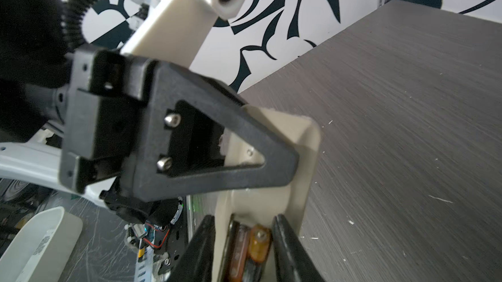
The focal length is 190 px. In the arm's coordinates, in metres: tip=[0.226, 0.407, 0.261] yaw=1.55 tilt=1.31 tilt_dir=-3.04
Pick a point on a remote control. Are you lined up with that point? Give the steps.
Remote control: pixel (259, 245)
Where the gripper would land if lowered vertically: (248, 229)
Offset right in the picture ≈ 0.005 m
Offset up in the picture ≈ -0.006 m
Picture right, in the arm's axes = (cos(yaw), sin(yaw)) = (cos(1.55), sin(1.55)) = (0.021, 1.000)
Picture up, in the arm's axes = (-sin(yaw), cos(yaw)) = (-1.000, 0.021)
Move = offset right × picture right + offset up × picture up = 0.005 × (0.021, 1.000) + (-0.006) × (-1.000, 0.021) = (0.006, 0.005) m
Goal = tip + move = (0.226, 0.407) + (0.006, 0.005) = (0.232, 0.412) m
Length of the move = √(0.006² + 0.005²) = 0.008 m
Lined up (within 0.02 m)? 0.008 < 0.02, so yes
